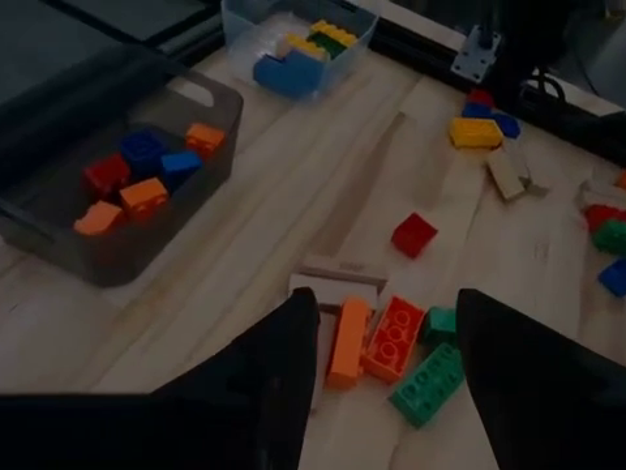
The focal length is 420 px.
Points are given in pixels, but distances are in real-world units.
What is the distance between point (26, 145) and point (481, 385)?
41.3cm

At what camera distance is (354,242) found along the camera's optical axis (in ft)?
1.359

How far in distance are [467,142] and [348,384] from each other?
36.0 cm

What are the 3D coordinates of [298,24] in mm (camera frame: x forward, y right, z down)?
(648, -22, -321)

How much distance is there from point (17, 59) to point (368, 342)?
204.0 centimetres

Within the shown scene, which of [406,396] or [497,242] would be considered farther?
[497,242]

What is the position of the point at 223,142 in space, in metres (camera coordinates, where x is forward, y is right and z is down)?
(0.391, -0.080, -0.083)

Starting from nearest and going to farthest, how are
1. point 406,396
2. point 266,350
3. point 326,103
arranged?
point 266,350, point 406,396, point 326,103

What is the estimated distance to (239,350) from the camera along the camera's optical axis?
2.85 inches

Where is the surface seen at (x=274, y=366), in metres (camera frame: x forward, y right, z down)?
(0.067, -0.006, 0.020)

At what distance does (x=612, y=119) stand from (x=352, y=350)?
522 mm

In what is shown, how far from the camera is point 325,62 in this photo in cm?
49.5

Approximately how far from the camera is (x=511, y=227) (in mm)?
462

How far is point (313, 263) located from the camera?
0.366 metres

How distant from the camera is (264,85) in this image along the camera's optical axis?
0.529 meters

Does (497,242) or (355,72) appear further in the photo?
(355,72)

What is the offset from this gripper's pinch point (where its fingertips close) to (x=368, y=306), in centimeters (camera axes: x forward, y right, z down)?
(22.9, 2.4, 3.7)

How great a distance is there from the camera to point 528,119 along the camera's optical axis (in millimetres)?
598

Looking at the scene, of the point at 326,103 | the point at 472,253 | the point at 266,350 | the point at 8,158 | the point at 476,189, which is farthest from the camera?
the point at 326,103

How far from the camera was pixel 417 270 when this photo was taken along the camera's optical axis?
405 mm

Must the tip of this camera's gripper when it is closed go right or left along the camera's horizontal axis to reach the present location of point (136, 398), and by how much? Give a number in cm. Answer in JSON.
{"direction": "left", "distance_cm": 3.5}

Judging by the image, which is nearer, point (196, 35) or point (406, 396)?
point (406, 396)

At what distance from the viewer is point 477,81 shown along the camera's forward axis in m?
0.601

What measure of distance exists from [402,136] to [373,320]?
0.879 feet

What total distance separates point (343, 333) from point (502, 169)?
12.78 inches

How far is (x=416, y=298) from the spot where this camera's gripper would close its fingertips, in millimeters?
290

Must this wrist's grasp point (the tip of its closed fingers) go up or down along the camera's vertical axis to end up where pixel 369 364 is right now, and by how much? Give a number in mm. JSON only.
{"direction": "down", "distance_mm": 80}
